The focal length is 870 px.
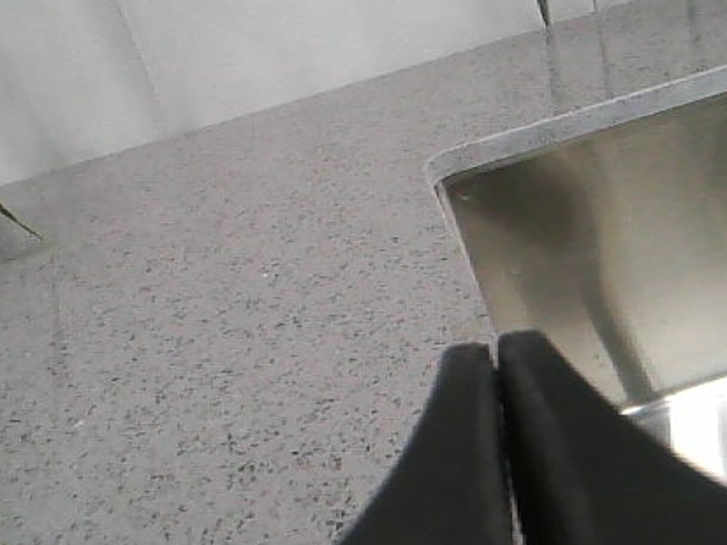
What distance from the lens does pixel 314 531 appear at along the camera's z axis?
249 mm

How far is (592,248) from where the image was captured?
1.507ft

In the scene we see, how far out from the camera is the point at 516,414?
0.097 metres

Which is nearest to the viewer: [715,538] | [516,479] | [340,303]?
[715,538]

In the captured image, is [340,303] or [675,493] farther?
[340,303]

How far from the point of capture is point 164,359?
35.1 centimetres

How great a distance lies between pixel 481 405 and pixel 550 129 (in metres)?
0.368

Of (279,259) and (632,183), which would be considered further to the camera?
(632,183)

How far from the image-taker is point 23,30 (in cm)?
55.6

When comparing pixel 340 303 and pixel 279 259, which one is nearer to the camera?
pixel 340 303

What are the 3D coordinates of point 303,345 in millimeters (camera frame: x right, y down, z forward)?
(-22, 27, 332)

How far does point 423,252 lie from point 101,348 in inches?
5.48

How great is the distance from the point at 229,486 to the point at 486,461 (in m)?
0.205

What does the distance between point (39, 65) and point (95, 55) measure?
0.118 feet

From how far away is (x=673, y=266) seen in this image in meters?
0.472

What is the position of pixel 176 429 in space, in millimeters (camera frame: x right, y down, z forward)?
(-64, 54, 309)

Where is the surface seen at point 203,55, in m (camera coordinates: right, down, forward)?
(-0.105, -0.143, 0.572)

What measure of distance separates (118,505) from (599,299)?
0.287 m

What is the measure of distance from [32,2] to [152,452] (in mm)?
364

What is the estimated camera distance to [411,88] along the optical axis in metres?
0.552

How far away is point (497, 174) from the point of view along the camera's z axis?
433 millimetres

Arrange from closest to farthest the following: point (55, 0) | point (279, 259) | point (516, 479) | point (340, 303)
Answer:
1. point (516, 479)
2. point (340, 303)
3. point (279, 259)
4. point (55, 0)

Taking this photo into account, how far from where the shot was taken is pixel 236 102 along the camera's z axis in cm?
58.9
